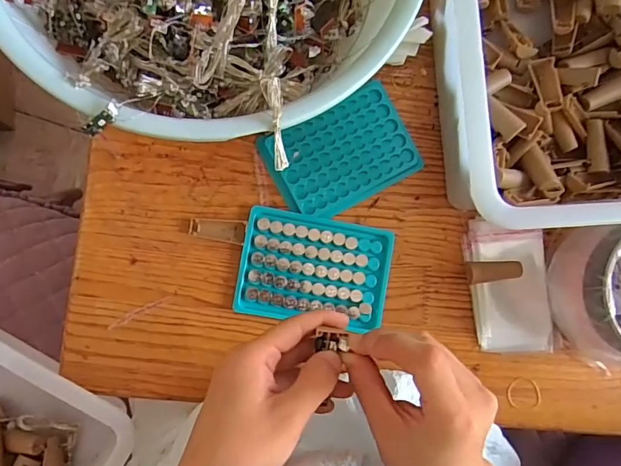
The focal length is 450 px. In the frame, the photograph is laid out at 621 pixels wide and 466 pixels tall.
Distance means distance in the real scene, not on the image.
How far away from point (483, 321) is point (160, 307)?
0.29m

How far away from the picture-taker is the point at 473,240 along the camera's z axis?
424mm

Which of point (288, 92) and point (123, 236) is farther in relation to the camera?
point (123, 236)

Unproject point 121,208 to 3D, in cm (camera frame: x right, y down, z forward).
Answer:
(-16.9, -2.2, 39.9)

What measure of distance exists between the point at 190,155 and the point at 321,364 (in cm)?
23.9

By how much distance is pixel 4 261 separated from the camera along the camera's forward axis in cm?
47.8

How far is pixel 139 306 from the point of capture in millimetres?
392

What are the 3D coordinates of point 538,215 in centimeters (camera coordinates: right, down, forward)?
(15.5, -1.2, 31.2)

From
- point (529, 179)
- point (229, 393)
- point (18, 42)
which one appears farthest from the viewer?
point (529, 179)

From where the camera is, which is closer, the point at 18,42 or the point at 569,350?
the point at 18,42

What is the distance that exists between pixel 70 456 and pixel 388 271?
14.31 inches

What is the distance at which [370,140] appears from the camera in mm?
420

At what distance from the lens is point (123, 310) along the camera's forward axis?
39.3cm

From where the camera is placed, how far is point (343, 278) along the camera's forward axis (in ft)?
1.33

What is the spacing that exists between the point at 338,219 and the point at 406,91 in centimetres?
13.9

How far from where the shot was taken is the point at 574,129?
0.40 meters

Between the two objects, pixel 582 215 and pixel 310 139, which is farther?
pixel 310 139

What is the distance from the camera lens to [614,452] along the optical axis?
1.565 feet

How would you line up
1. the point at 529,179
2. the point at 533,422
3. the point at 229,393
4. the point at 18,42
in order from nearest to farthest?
the point at 229,393, the point at 18,42, the point at 529,179, the point at 533,422

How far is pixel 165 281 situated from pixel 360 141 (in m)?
0.22

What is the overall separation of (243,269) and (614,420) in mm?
374

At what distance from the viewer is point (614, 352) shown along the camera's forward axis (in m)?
0.37

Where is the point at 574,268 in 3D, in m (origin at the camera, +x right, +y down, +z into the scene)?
(0.221, 0.029, 0.386)
